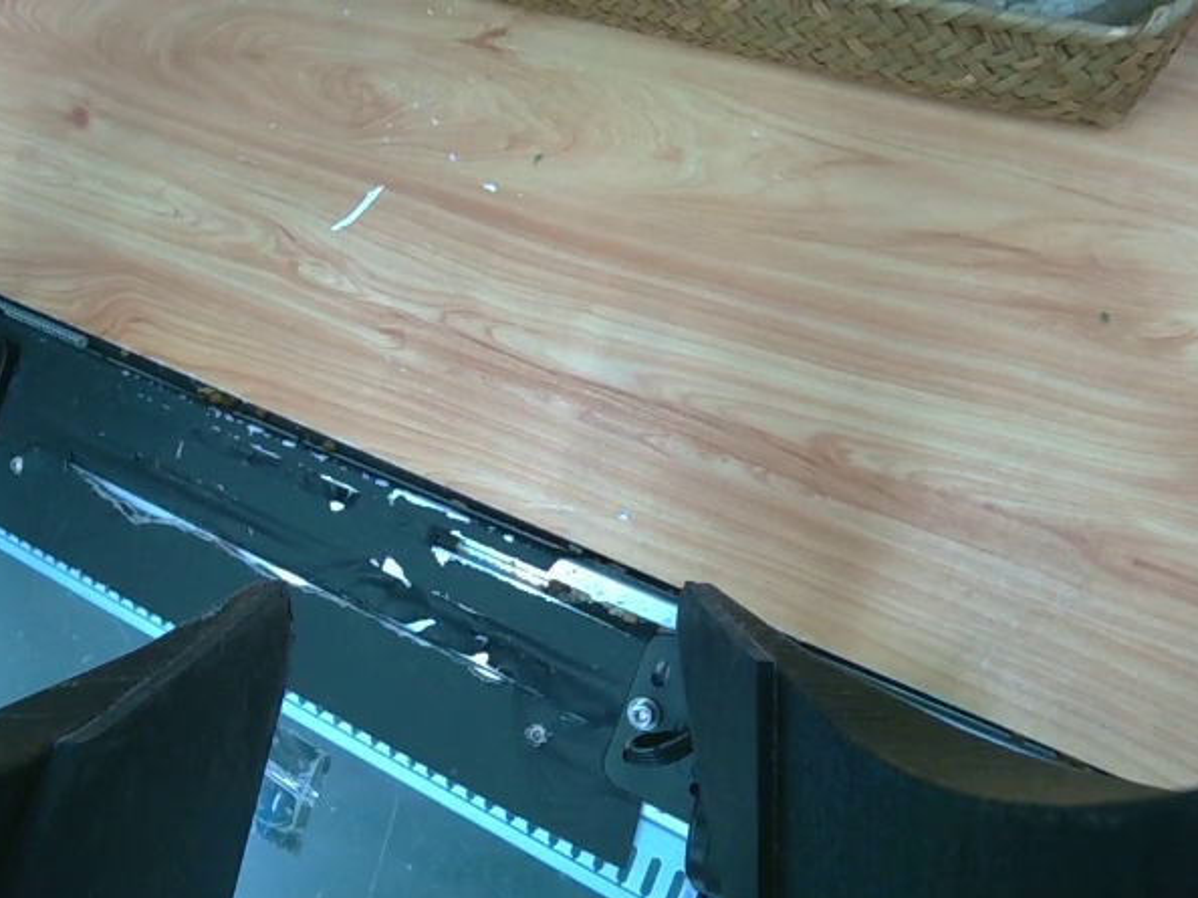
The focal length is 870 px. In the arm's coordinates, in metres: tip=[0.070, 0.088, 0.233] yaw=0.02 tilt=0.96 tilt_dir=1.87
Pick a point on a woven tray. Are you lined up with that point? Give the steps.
Woven tray: at (1013, 61)
Spot straight below the gripper: (707, 549)
Gap right in the image ≈ 0.108 m
Gap up in the image ≈ 0.161 m
Image right, in the arm's axes = (cos(yaw), sin(yaw)) = (cos(0.02), sin(0.02)) = (1.000, 0.020)
Image up, in the arm's axes = (-sin(yaw), cos(yaw)) = (-0.020, 1.000)
Move = gap right · image right + gap up · image up = 0.108 · (1.000, 0.020) + 0.161 · (-0.020, 1.000) = (0.105, 0.163) m
Target = tip + move = (0.070, 0.088) + (0.105, 0.163) = (0.175, 0.251) m
Distance to move = √(0.105² + 0.163²) = 0.194 m
Lined up (within 0.02 m)? 0.194 ≥ 0.02, so no
